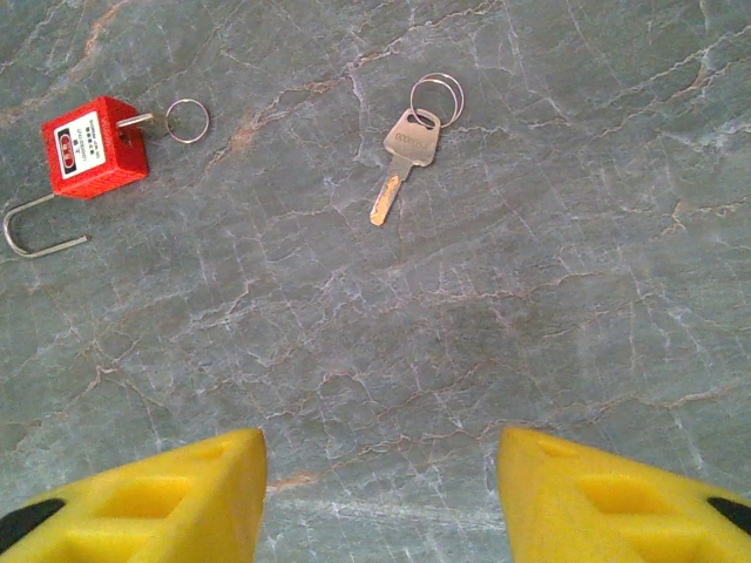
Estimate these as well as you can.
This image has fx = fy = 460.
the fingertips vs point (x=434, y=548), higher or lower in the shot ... higher
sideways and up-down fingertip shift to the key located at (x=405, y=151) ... 10 mm to the right / 35 mm up
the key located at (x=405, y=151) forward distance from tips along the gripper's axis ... 134 mm
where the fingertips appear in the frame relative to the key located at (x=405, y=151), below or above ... below
